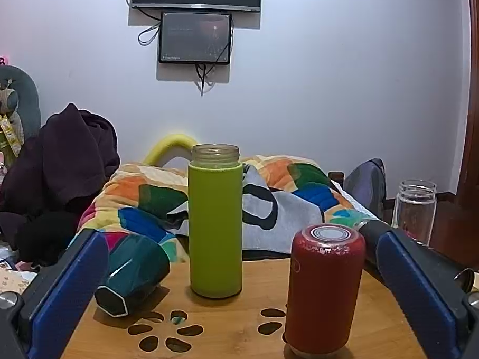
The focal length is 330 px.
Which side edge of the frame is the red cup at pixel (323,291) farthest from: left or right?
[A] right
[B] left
[B] left
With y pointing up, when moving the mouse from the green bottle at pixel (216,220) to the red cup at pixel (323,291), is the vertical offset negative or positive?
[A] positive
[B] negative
[B] negative
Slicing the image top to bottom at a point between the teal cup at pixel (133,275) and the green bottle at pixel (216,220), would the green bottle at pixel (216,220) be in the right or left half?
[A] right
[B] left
[A] right
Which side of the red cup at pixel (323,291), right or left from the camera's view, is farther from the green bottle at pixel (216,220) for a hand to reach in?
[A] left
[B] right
[B] right
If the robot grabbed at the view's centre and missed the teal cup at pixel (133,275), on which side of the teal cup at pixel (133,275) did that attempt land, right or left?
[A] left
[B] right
[B] right
